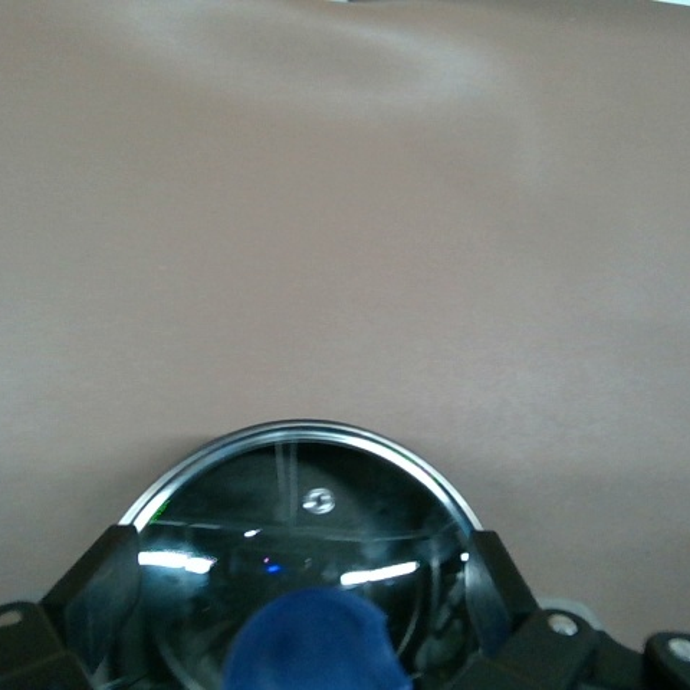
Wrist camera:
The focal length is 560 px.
You point straight at the blue knob at (309,644) after moving 0.1 cm to the right and 3.3 cm down.
The image puts the blue knob at (309,644) at a depth of 17.7 cm.
